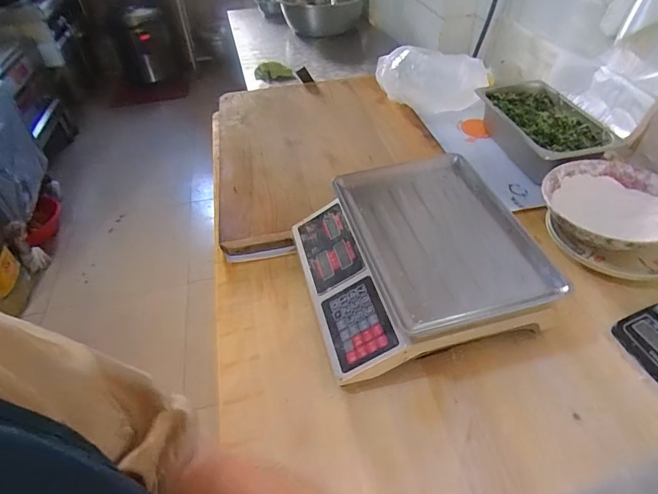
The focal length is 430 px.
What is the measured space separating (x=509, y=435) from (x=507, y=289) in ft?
0.58

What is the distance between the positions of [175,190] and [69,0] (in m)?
1.03

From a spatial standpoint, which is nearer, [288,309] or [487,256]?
[487,256]

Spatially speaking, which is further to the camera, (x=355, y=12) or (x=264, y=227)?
(x=355, y=12)

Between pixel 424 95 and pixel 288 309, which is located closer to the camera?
pixel 288 309

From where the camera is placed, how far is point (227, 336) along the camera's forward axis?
0.66m

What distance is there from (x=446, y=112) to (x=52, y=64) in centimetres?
202.2

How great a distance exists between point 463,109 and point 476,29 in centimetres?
51.7

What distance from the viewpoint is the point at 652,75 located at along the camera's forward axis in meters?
0.75

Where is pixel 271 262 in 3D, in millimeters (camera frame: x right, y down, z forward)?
(-102, 28, 758)

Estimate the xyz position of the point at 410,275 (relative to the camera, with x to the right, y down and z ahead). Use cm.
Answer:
(11.6, 4.0, 60.4)

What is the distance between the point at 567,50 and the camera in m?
0.94

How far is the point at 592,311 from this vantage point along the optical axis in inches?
24.59

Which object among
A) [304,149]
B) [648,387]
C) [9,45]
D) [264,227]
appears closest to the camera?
[648,387]

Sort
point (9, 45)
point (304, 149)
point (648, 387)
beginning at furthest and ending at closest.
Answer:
1. point (9, 45)
2. point (304, 149)
3. point (648, 387)

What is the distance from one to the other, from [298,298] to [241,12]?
1442mm

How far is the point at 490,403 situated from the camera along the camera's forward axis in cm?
54.0

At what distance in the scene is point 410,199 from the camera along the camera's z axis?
69.2 centimetres

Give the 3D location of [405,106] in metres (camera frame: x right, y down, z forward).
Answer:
(0.190, -0.351, 1.065)

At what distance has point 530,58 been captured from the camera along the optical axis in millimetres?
1110

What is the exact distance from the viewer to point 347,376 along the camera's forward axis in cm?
55.4

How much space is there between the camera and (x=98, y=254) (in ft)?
5.96

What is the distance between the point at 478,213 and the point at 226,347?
0.44 m
